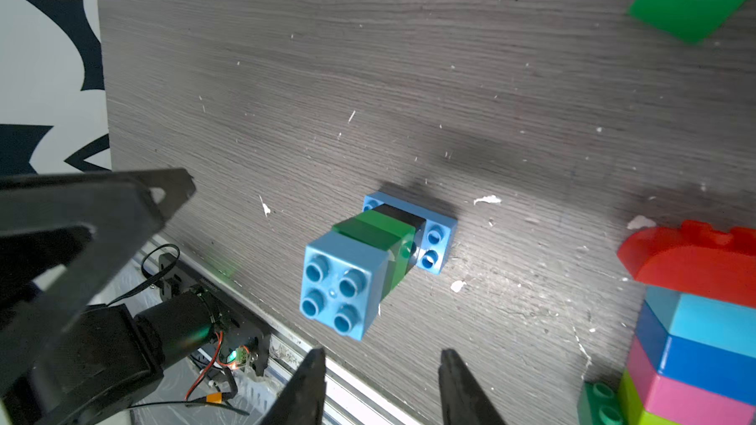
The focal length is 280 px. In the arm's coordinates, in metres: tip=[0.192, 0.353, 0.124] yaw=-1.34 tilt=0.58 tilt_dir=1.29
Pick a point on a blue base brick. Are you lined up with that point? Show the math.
Blue base brick: at (713, 369)
Going straight down, the gripper lands at: (469, 254)
Offset right in the picture ≈ 0.107 m
Offset up in the picture ≈ -0.016 m
Picture right, in the arm's axes = (cos(yaw), sin(yaw)) = (cos(-1.34), sin(-1.34)) = (0.229, -0.973)
Picture up, in the arm's axes = (-sin(yaw), cos(yaw)) = (0.973, 0.229)
Move = offset right × picture right + offset up × picture up = 0.107 × (0.229, -0.973) + (-0.016) × (0.973, 0.229) = (0.009, -0.108) m
Target = tip + move = (0.192, 0.353) + (0.009, -0.108) = (0.201, 0.245) m
Distance to move = √(0.009² + (-0.108)²) = 0.108 m
Lined up (within 0.02 m)? 0.108 ≥ 0.02, so no
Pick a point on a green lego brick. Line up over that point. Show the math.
Green lego brick: at (601, 421)
Going straight down, the gripper lands at: (469, 254)
Offset right in the picture ≈ 0.077 m
Offset up in the picture ≈ -0.062 m
Picture right, in the arm's axes = (cos(yaw), sin(yaw)) = (cos(-1.34), sin(-1.34)) = (0.229, -0.973)
Picture up, in the arm's axes = (-sin(yaw), cos(yaw)) = (0.973, 0.229)
Move = offset right × picture right + offset up × picture up = 0.077 × (0.229, -0.973) + (-0.062) × (0.973, 0.229) = (-0.043, -0.089) m
Target = tip + move = (0.192, 0.353) + (-0.043, -0.089) = (0.149, 0.264) m
Distance to move = √((-0.043)² + (-0.089)²) = 0.099 m
Lined up before moving (within 0.02 m)? 0.099 ≥ 0.02, so no
